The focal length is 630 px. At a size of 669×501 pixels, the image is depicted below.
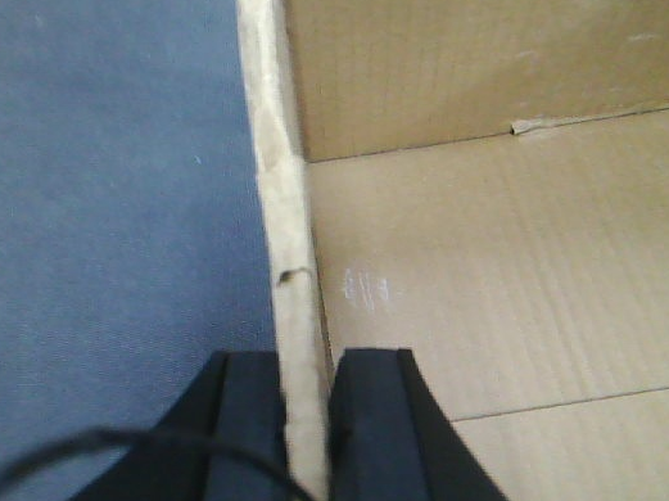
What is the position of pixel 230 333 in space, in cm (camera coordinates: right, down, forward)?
(-7.1, 5.6, 43.5)

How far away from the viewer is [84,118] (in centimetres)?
52.8

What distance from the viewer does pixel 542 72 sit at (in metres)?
0.291

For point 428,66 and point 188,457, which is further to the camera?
point 428,66

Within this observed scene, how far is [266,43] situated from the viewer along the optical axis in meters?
0.113

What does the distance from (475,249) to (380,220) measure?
0.160 feet

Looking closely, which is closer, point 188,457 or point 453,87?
point 188,457

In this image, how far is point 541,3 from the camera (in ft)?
0.834

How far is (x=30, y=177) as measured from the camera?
0.498 metres

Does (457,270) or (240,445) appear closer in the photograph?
(240,445)

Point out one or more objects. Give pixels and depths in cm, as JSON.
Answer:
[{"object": "carton", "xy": [521, 251], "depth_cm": 31.9}]

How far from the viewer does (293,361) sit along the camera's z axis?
0.320ft

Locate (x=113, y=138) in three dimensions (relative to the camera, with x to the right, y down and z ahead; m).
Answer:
(-0.184, -0.094, 0.517)

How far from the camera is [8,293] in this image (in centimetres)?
44.8

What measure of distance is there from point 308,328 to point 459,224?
23.7 cm

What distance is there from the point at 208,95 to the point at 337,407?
481mm

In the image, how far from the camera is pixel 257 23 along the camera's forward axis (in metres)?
0.114

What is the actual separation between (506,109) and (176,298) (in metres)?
0.258
